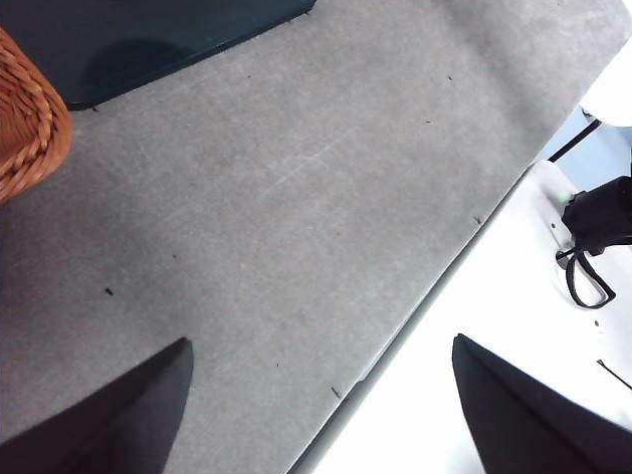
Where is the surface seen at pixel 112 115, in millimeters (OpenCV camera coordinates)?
(-134, -80, 305)

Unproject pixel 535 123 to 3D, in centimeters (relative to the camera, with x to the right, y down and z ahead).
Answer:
(25.1, -13.1, 52.2)

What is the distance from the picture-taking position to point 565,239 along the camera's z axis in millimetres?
467

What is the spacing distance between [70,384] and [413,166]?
310mm

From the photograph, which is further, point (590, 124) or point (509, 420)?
point (590, 124)

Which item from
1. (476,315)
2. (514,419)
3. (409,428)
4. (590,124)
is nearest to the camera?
(514,419)

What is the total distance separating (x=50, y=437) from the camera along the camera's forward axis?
3.03 inches

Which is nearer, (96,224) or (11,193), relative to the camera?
(11,193)

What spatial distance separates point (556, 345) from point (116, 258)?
0.372 m

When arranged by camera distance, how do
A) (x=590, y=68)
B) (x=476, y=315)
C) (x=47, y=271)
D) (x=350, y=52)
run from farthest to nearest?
1. (x=590, y=68)
2. (x=350, y=52)
3. (x=476, y=315)
4. (x=47, y=271)

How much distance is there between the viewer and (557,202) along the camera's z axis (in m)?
0.484

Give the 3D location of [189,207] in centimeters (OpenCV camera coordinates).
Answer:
(-8.5, -2.0, 30.7)

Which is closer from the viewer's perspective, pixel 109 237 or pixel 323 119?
pixel 109 237

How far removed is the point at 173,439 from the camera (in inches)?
4.24

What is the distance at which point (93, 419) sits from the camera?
0.082 metres

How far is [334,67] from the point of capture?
0.409m

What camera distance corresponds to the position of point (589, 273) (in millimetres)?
458

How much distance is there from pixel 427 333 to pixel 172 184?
0.718 ft

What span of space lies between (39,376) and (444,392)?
265 millimetres

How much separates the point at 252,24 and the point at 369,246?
206 mm

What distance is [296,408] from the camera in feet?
0.967

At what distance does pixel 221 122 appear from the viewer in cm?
34.0

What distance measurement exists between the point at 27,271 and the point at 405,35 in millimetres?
400
